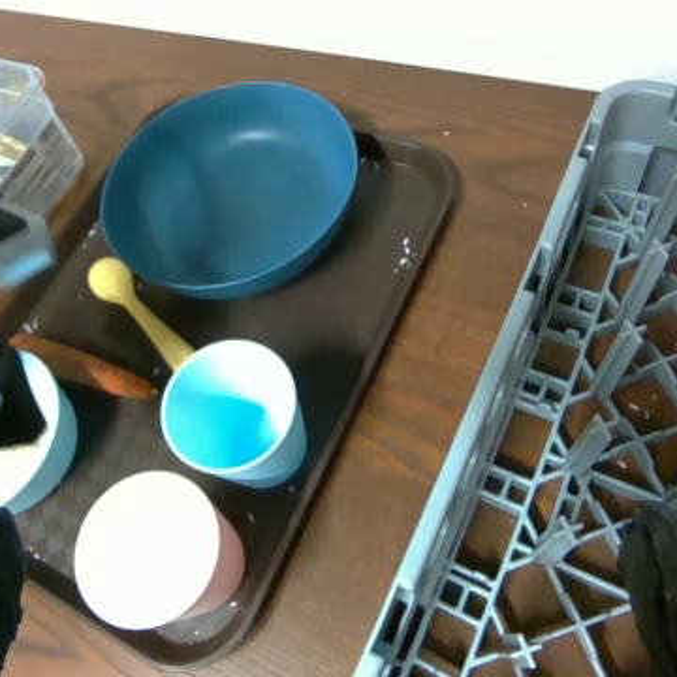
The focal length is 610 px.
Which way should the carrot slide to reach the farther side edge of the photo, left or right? right
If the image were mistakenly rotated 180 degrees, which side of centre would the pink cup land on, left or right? right
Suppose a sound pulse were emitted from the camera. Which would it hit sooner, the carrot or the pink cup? the pink cup
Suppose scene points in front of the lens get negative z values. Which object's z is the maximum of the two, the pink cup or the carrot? the pink cup
